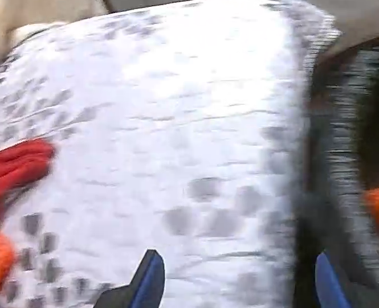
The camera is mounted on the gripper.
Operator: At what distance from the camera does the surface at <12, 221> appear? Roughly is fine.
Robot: 31 centimeters
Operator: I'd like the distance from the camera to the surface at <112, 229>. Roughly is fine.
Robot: 27 centimeters
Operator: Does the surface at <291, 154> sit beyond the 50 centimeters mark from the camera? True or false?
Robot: False
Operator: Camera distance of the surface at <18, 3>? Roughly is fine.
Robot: 58 centimeters
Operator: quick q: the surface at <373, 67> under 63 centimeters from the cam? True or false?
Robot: True
